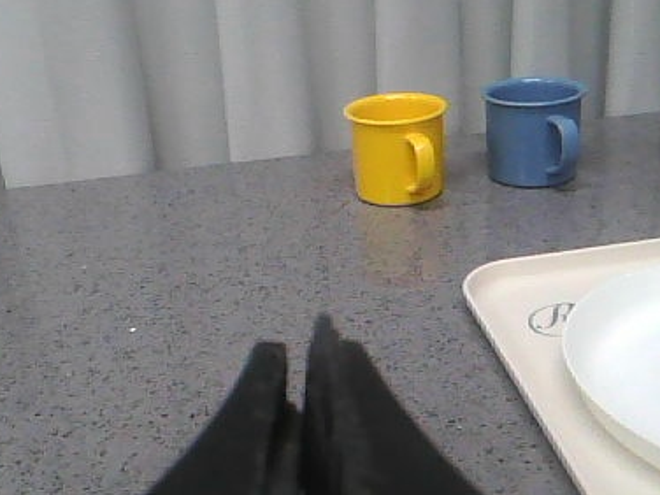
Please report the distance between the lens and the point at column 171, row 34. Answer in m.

The point at column 171, row 34 sits about 0.729 metres away.

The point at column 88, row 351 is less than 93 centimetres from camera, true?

yes

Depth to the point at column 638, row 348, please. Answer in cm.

The camera is 43.8 centimetres from the point at column 638, row 348.

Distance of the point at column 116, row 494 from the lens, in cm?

Around 37.3 centimetres.

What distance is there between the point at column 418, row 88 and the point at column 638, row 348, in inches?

The distance is about 15.0 inches.

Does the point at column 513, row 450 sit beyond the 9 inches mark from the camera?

yes

